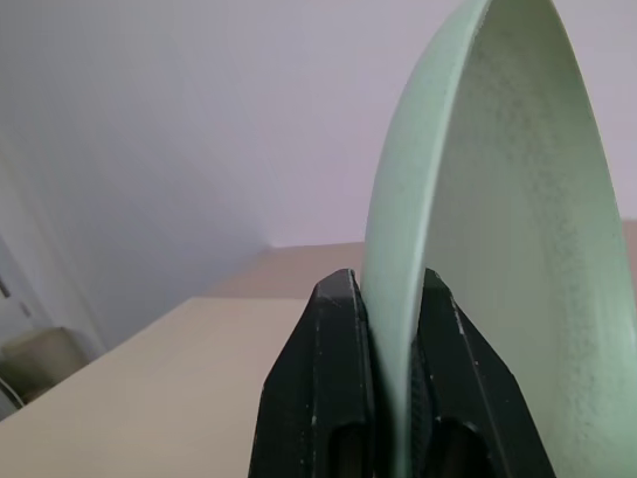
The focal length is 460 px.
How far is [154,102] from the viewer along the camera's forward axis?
870 millimetres

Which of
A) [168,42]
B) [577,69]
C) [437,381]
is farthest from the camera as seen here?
[168,42]

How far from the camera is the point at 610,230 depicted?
19.4cm

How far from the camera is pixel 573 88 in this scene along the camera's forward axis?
169 millimetres

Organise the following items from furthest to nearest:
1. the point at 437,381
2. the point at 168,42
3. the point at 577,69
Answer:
the point at 168,42 → the point at 577,69 → the point at 437,381

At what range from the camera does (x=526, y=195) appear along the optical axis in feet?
0.575

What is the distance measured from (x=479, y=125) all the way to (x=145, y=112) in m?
0.866

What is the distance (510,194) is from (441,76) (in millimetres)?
103

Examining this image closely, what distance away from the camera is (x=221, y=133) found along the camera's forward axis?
824 mm

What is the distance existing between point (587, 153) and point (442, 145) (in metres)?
0.150

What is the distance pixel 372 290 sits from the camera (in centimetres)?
7.2

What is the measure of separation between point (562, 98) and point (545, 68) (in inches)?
0.79

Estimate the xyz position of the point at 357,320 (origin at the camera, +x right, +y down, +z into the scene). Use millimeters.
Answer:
(6, 12, 68)

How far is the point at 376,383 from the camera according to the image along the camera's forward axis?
0.221 feet

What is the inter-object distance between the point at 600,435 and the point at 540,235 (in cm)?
8.4

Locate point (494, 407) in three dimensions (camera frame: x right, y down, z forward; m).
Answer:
(0.023, 0.022, 0.059)

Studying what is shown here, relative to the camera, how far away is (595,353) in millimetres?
191

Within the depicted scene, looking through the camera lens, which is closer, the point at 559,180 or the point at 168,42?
the point at 559,180

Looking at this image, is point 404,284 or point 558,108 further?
point 558,108

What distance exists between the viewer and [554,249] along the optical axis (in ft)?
0.627

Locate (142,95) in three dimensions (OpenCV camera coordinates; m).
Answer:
(-0.333, -0.271, 0.879)

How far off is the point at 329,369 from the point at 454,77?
0.157 ft

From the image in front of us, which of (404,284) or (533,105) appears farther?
(533,105)
